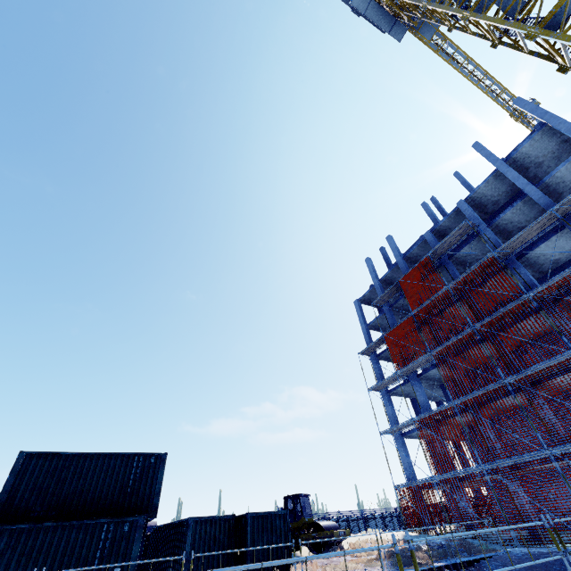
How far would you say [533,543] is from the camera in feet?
52.5

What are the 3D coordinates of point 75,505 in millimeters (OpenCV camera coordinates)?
(-8946, 9364, 12156)

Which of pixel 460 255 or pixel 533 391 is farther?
pixel 460 255

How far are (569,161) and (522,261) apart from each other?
24.0 ft

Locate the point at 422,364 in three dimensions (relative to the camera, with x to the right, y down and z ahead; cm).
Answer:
(1198, 691, 2498)

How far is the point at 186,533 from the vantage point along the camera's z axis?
13.8m

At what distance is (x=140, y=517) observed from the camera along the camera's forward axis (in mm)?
11750

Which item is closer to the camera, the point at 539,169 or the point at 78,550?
the point at 78,550

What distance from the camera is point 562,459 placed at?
16609 mm

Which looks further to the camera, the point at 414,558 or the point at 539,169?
the point at 539,169

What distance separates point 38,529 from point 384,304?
30.4 m

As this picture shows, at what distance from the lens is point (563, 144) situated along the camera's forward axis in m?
23.2

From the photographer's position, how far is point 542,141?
22.8m

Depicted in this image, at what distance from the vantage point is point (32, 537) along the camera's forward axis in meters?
10.2

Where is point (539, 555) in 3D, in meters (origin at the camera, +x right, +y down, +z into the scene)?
(11.67, 12.41, 13.12)

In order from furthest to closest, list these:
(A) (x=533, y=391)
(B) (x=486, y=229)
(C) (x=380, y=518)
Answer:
1. (C) (x=380, y=518)
2. (B) (x=486, y=229)
3. (A) (x=533, y=391)

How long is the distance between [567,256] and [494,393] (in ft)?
40.1

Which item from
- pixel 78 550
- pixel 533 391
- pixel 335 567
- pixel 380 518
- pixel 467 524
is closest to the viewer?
pixel 78 550

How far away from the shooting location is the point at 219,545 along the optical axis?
14.1 metres

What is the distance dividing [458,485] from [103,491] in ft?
69.4

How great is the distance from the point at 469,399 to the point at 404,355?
6.01 metres

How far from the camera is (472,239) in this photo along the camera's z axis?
82.0ft

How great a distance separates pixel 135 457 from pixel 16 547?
458 cm
